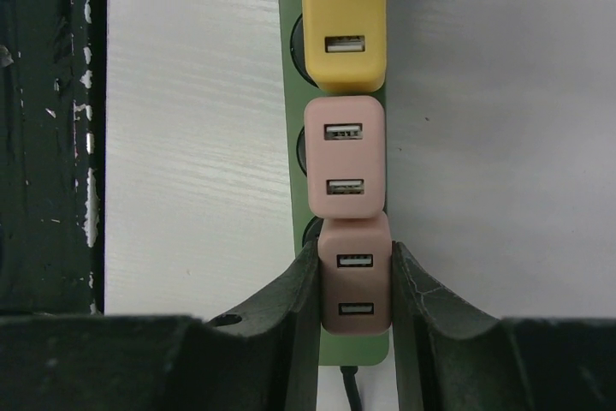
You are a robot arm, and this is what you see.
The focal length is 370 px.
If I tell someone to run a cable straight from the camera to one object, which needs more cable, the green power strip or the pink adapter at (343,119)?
the green power strip

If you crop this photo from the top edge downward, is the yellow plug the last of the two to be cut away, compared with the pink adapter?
no

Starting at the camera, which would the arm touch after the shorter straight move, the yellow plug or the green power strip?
the yellow plug

